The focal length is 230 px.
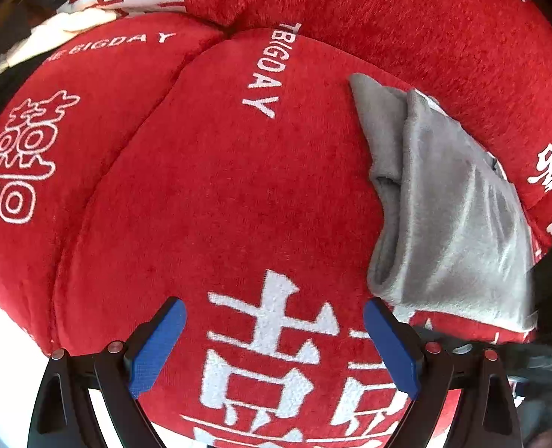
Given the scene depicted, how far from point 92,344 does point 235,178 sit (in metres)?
0.193

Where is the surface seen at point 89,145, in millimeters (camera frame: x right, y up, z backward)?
(-200, 88, -177)

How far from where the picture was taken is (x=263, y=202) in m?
0.178

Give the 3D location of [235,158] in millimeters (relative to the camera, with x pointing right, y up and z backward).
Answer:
(-34, 56, -188)

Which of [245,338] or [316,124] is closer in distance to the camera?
[245,338]

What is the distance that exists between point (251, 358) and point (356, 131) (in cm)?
22.7

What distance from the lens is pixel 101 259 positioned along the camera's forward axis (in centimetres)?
15.2

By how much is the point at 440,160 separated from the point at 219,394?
1.043 feet

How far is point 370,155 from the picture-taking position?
0.206m

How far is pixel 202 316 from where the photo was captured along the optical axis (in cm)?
14.6

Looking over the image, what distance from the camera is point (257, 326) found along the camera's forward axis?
0.147m

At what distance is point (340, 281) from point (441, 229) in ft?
0.339

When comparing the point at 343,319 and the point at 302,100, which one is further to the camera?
the point at 302,100

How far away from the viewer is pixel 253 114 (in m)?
0.206

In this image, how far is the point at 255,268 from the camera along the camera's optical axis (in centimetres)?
16.2

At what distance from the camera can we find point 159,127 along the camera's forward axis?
19.9 centimetres

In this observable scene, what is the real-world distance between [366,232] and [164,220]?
163 millimetres

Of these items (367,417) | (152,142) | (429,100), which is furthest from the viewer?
(429,100)

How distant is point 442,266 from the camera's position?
151 millimetres

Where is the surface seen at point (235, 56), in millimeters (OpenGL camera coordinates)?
(-51, 216, -236)

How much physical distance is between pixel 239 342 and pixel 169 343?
0.224ft

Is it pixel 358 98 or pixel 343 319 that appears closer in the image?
pixel 343 319

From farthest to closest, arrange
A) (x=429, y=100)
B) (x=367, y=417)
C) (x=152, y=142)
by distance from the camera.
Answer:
(x=429, y=100) → (x=152, y=142) → (x=367, y=417)
